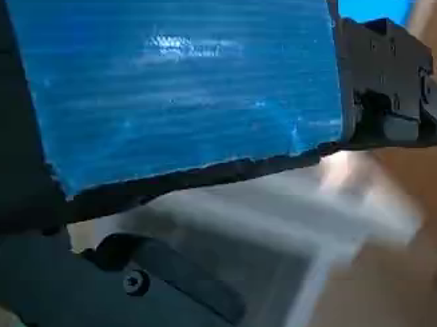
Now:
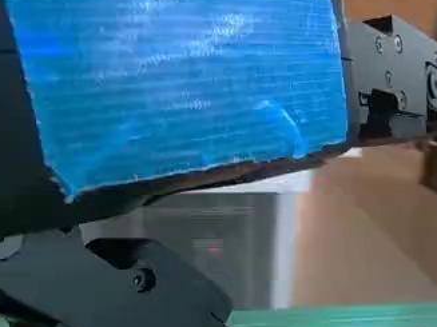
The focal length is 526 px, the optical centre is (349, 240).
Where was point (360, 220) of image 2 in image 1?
[369, 306]
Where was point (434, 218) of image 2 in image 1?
out of view
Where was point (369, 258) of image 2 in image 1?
out of view
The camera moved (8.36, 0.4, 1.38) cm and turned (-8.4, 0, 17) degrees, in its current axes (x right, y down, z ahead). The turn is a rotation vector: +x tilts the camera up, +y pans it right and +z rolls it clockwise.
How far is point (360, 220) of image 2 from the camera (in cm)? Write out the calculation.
Same point in image 1: (369, 306)
Lens distortion: small
Without the rotation = (369, 306) rotated by (8.4, 0, -17) degrees = (376, 221)
Shift in x = 376 - 360 = 16 px
Pixels from centre = 376 - 349 = 27 px
Depth = (focal length * move right - pixels from centre * move ahead) / shift = (526 * 8.36 - 27 * 1.38) / 16 = (4397.36 - 37.26) / 16 = 4360.1 / 16 = 272.5 cm
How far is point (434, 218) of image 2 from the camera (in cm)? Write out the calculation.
Same point in image 1: out of view, so can't triangulate
Depth ≈ 297.0 cm
